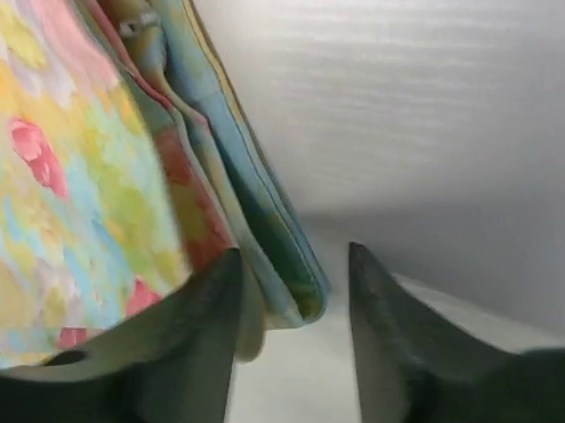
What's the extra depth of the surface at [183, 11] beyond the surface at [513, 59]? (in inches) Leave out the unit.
1.5
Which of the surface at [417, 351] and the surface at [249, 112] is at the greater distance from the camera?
surface at [249, 112]
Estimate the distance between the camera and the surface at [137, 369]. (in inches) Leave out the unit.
2.7
